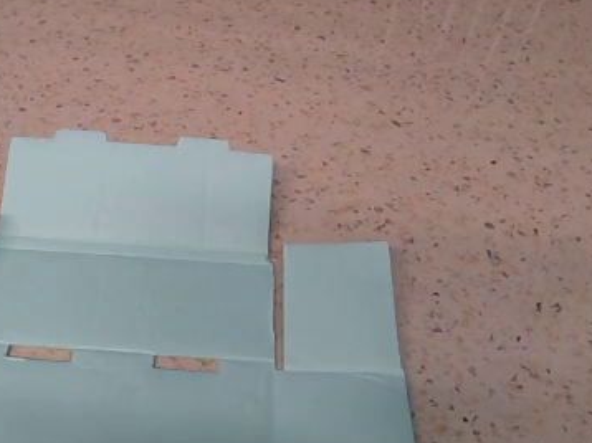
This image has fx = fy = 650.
> Need to know the nearer one: the surface at x=222, y=45 or the surface at x=27, y=147.
surface at x=27, y=147
> Depth of the surface at x=371, y=149 from the viewer (inches)? Just the number.
11.1
> What's the z-distance of the surface at x=35, y=43 from the camera (inches)? Just the number.
12.1
> Checking: how far is the surface at x=238, y=25 from my camera right now (inches)? Just the number.
13.4
> Along the viewing direction, how far away is the surface at x=182, y=124 (inches)? Just the number.
10.9
> How far would I have to move to get from the surface at x=371, y=149 to the surface at x=23, y=23 in a straight line (inches)? Just the number.
7.2
